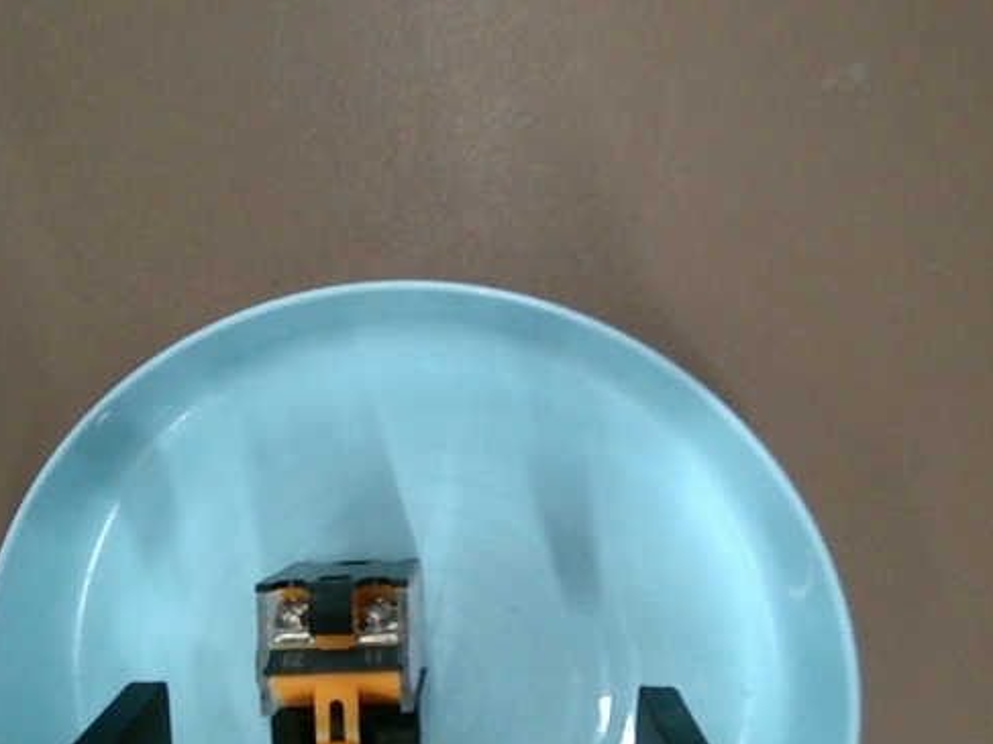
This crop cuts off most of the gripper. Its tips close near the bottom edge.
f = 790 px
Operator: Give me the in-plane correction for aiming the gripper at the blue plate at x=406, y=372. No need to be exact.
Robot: right by 0 cm / up by 7 cm
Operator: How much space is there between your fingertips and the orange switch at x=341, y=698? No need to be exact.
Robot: 2 cm
